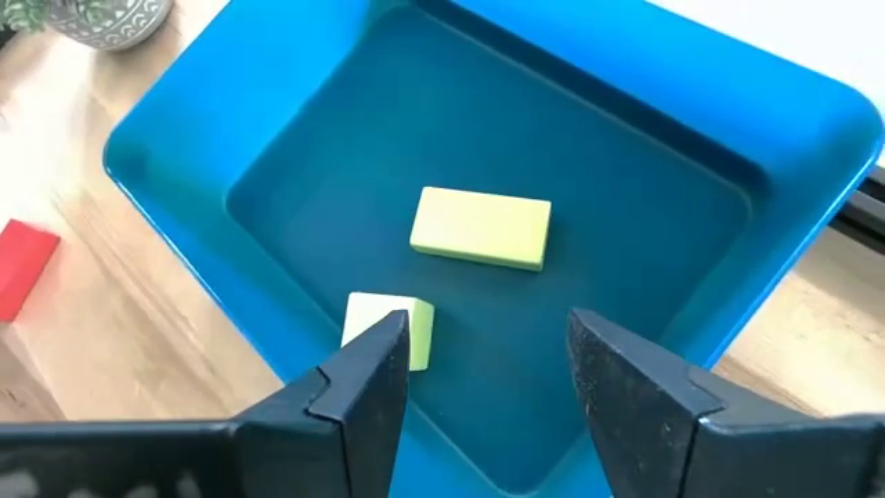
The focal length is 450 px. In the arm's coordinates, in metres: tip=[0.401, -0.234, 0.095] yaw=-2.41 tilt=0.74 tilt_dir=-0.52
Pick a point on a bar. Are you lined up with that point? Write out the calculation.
Bar: at (481, 226)
Spot straight below the gripper: (535, 363)
Offset right in the picture ≈ -0.018 m
Offset up in the picture ≈ 0.059 m
Picture right, in the arm's axes = (cos(yaw), sin(yaw)) = (cos(-2.41), sin(-2.41)) = (-0.744, -0.668)
Picture up, in the arm's axes = (-sin(yaw), cos(yaw)) = (0.668, -0.744)
Move = offset right × picture right + offset up × picture up = -0.018 × (-0.744, -0.668) + 0.059 × (0.668, -0.744) = (0.053, -0.032) m
Goal = tip + move = (0.401, -0.234) + (0.053, -0.032) = (0.454, -0.266) m
Length of the move = √(0.053² + (-0.032)²) = 0.062 m
Lined up (within 0.02 m)? 0.062 ≥ 0.02, so no
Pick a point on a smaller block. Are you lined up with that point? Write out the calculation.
Smaller block: at (421, 338)
Spot straight below the gripper: (535, 363)
Offset right in the picture ≈ -0.048 m
Offset up in the picture ≈ 0.011 m
Picture right, in the arm's axes = (cos(yaw), sin(yaw)) = (cos(-2.41), sin(-2.41)) = (-0.744, -0.668)
Picture up, in the arm's axes = (-sin(yaw), cos(yaw)) = (0.668, -0.744)
Move = offset right × picture right + offset up × picture up = -0.048 × (-0.744, -0.668) + 0.011 × (0.668, -0.744) = (0.043, 0.024) m
Goal = tip + move = (0.401, -0.234) + (0.043, 0.024) = (0.444, -0.210) m
Length of the move = √(0.043² + 0.024²) = 0.049 m
Lined up (within 0.02 m)? 0.049 ≥ 0.02, so no
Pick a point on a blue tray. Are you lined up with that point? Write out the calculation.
Blue tray: at (179, 139)
Spot straight below the gripper: (535, 363)
Offset right in the picture ≈ -0.167 m
Offset up in the picture ≈ 0.111 m
Picture right, in the arm's axes = (cos(yaw), sin(yaw)) = (cos(-2.41), sin(-2.41)) = (-0.744, -0.668)
Picture up, in the arm's axes = (-sin(yaw), cos(yaw)) = (0.668, -0.744)
Move = offset right × picture right + offset up × picture up = -0.167 × (-0.744, -0.668) + 0.111 × (0.668, -0.744) = (0.198, 0.029) m
Goal = tip + move = (0.401, -0.234) + (0.198, 0.029) = (0.599, -0.205) m
Length of the move = √(0.198² + 0.029²) = 0.200 m
Lined up (within 0.02 m)? 0.200 ≥ 0.02, so no
